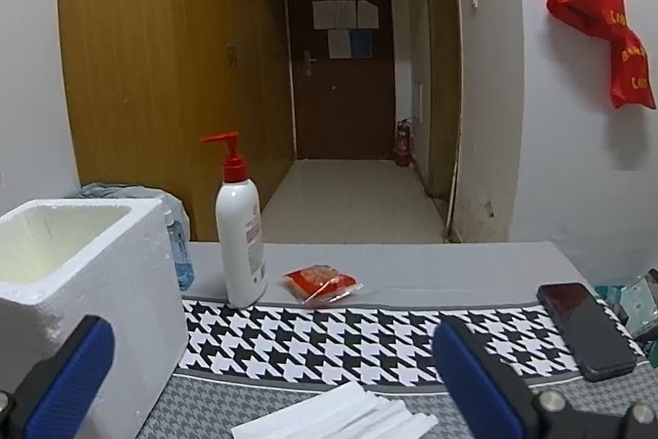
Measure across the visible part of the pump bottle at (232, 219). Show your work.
True size ≈ 5.3 cm
Edge pixels: (215, 222), (261, 215)
Apparent size = sqrt((261 - 215)^2 + (222 - 215)^2) = 47 px
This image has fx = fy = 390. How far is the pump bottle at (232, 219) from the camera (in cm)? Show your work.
Depth = focal length * true size / apparent size = 390 * 5.3 / 47 = 44.0 cm
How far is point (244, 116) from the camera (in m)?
2.285
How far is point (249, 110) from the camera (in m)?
2.381
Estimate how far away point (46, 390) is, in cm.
7.1
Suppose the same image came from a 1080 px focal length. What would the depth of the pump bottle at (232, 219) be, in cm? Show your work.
Depth = focal length * true size / apparent size = 1080 * 5.3 / 47 = 121.8 cm
